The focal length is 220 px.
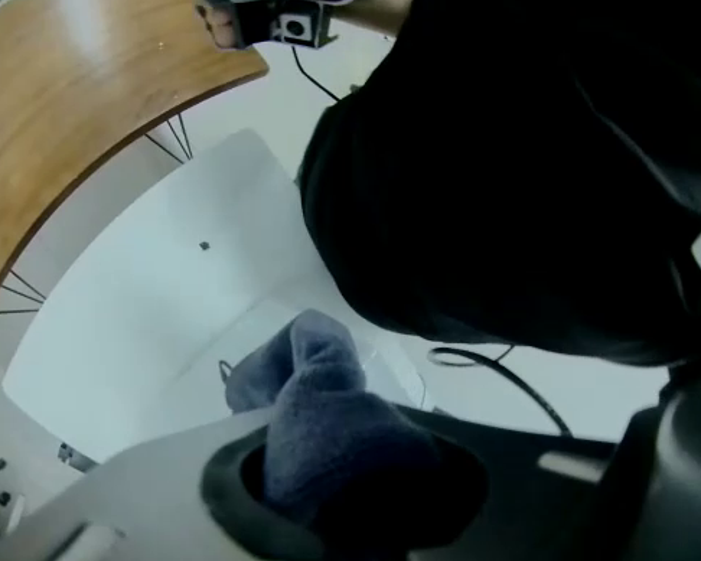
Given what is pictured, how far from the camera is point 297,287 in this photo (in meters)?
0.371

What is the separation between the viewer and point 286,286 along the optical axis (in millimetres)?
358

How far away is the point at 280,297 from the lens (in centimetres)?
35.2

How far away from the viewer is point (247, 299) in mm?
319
